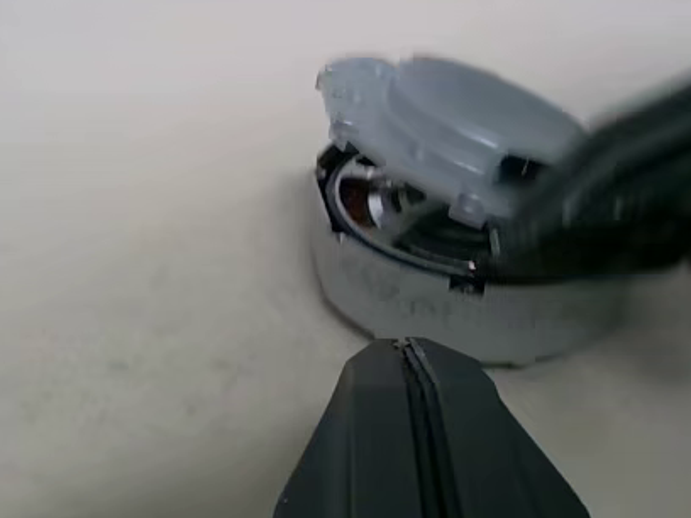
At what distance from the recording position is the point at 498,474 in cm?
6.4

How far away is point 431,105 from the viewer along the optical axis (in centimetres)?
16.2

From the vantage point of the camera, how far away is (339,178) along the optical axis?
0.578 ft

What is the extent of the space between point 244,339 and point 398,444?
0.108m

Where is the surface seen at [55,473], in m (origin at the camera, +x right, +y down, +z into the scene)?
(-0.060, 0.044, 0.134)

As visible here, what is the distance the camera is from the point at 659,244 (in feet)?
0.416

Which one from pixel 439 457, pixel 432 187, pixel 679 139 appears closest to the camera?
pixel 439 457

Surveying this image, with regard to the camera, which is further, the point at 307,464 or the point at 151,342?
the point at 151,342

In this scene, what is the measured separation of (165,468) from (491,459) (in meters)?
0.091

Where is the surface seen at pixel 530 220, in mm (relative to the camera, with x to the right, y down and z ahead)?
(37, -7, 135)

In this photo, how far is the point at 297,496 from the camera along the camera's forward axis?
6.7cm

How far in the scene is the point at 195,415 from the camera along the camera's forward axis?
0.148 m

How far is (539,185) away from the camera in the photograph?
0.140m

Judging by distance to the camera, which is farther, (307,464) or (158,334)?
(158,334)

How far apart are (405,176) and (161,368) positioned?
0.074m

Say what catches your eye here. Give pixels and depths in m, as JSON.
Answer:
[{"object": "round silver-rimmed motor housing", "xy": [456, 310], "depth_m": 0.153}, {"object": "solid silver-grey disc lid", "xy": [456, 124], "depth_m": 0.156}]

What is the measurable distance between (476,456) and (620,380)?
0.112 meters

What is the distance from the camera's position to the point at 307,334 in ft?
0.570
